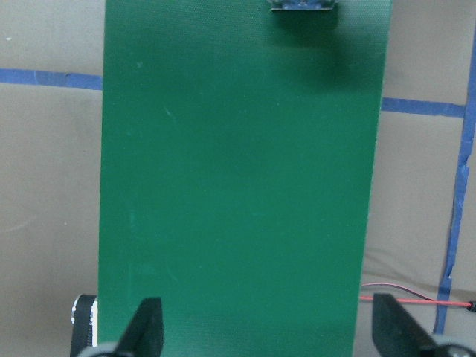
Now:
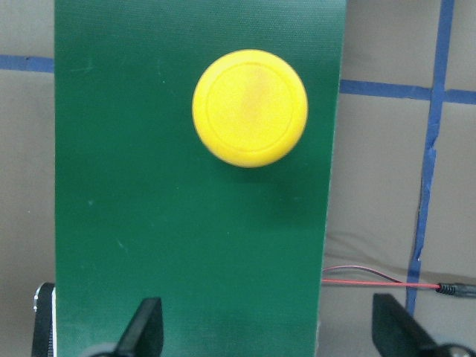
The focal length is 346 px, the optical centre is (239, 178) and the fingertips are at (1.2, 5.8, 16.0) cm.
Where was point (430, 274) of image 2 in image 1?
[461, 291]
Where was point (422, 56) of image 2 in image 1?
[457, 73]
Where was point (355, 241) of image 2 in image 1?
[385, 258]
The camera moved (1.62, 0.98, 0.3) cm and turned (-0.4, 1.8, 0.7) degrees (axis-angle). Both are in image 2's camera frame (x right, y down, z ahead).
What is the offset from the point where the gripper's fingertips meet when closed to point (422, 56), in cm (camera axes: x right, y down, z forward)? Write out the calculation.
In image 1: (457, 73)
Lens distortion: small
With the camera's turn undone = (457, 73) rotated by (0.4, -1.8, -0.7) degrees = (441, 70)
Shift in x = 441 - 422 = 19 px
Pixels from centre = 441 - 239 = 202 px
Depth = (focal length * move right - pixels from centre * move ahead) / shift = (346 * 1.62 - 202 * 0.3) / 19 = (560.52 - 60.6) / 19 = 499.92 / 19 = 26.3 cm
Right of the camera = (x - centre x) * depth / focal length = (422 - 239) * 26.3 / 346 = 13.9 cm
Down from the camera = (y - centre y) * depth / focal length = (56 - 178) * 26.3 / 346 = -9.3 cm
From the fingertips = (right, down, depth) - fingertips = (13.9, -9.3, 26.3) - (1.2, 5.8, 16.0) = (12.7, -15.1, 10.3) cm
If I closed now, would that point be between the fingertips? no
